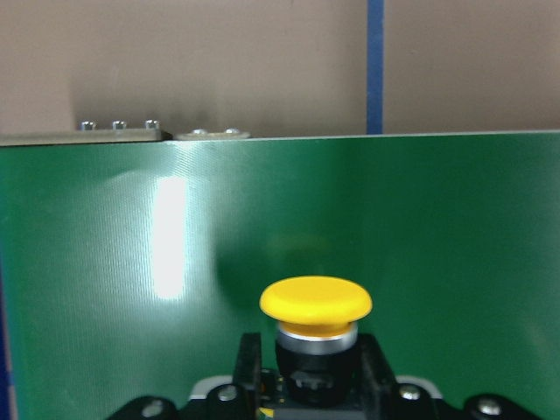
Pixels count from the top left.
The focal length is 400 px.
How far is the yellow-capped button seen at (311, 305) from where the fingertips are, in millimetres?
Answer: 31 mm
